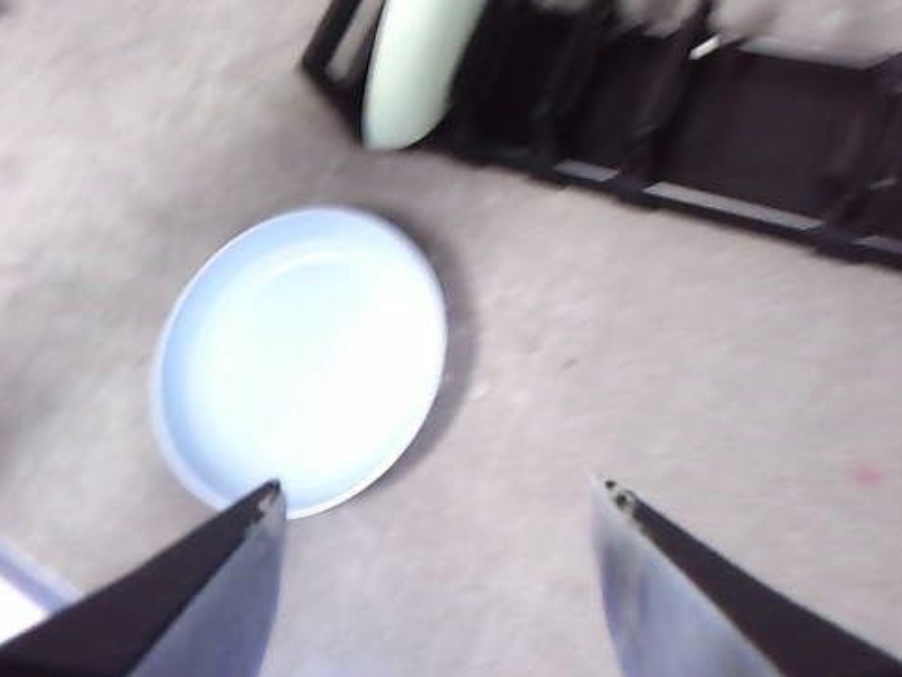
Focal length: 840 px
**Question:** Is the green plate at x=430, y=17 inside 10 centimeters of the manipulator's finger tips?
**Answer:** no

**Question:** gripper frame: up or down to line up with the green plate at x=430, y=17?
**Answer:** up

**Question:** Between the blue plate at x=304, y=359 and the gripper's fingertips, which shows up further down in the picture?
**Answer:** the gripper's fingertips

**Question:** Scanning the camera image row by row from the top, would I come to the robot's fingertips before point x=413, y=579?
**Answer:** yes

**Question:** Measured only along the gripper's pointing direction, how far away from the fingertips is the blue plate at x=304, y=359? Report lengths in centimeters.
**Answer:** 38.2 centimeters

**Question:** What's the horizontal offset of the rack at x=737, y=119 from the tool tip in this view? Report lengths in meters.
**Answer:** right: 0.164 meters

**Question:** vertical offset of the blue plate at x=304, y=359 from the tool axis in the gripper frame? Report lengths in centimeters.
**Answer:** down: 13.4 centimeters

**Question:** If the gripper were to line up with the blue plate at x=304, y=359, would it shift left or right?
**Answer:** left

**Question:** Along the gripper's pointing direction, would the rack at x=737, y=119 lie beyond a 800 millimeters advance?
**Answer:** no

